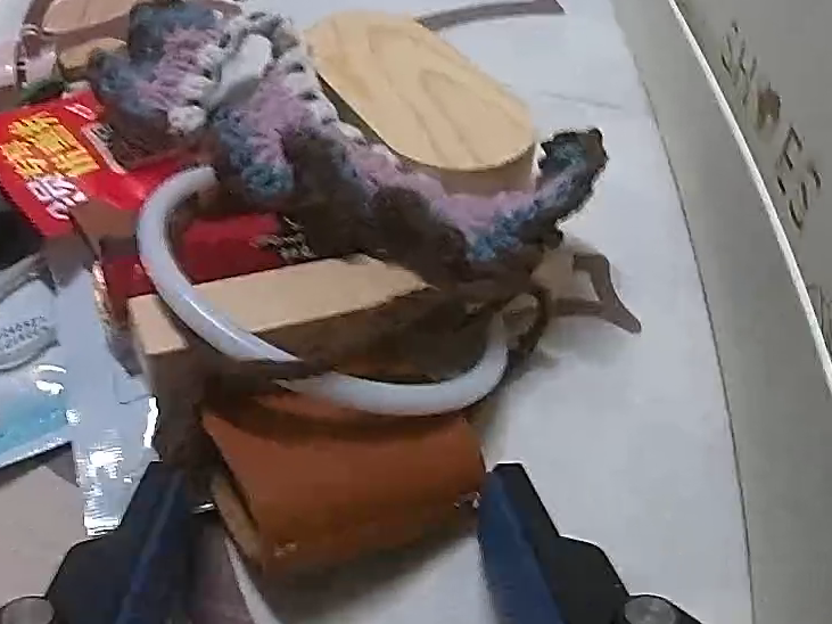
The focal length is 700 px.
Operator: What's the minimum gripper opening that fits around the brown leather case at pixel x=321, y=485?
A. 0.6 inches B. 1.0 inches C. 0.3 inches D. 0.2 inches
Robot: B.
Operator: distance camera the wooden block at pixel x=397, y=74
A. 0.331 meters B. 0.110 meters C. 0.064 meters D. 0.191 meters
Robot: D.
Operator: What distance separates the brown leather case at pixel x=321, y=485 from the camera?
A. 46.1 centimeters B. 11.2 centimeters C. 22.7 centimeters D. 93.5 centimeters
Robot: B.
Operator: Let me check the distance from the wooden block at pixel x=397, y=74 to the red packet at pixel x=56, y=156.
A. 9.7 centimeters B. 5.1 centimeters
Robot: A.
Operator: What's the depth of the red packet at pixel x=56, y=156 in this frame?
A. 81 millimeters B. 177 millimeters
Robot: B.
